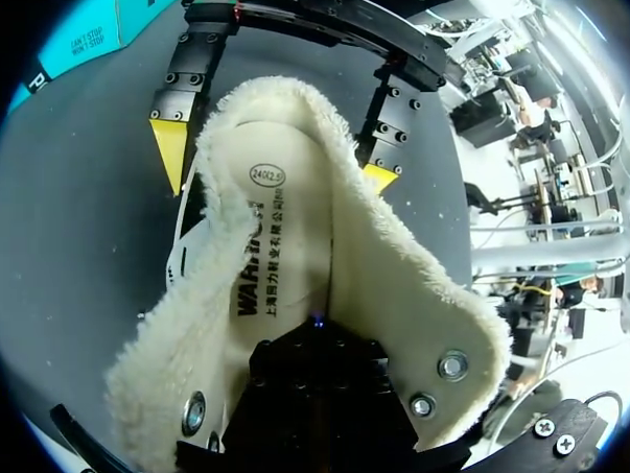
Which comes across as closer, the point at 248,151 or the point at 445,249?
the point at 248,151

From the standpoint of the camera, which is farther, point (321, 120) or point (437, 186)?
point (437, 186)

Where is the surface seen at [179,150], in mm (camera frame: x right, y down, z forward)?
(-58, -37, 77)

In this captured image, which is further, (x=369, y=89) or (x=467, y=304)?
(x=369, y=89)

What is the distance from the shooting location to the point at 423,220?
0.174m

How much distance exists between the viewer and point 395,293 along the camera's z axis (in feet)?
0.236

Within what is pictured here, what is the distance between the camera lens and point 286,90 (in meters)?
0.083

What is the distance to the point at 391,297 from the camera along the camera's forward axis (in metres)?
0.074

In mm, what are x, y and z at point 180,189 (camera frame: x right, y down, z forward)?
(-61, -22, 85)

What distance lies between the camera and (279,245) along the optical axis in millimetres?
97

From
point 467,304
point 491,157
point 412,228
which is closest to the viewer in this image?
point 467,304

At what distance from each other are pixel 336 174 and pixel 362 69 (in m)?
0.167

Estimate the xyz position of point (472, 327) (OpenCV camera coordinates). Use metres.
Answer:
(0.043, 0.024, 0.045)

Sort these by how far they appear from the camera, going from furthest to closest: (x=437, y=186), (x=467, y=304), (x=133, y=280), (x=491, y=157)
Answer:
(x=491, y=157)
(x=437, y=186)
(x=133, y=280)
(x=467, y=304)

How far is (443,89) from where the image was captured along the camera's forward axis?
1252 millimetres

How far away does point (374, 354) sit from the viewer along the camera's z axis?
0.075 metres

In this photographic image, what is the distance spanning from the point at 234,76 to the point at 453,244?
24.4 centimetres

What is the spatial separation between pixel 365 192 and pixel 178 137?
8.2 cm

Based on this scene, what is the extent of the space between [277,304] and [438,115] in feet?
0.941

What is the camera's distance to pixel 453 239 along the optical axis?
193 millimetres

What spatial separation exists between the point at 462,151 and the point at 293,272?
2.177 m

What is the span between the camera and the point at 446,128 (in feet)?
0.739

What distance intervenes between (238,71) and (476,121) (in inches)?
80.80
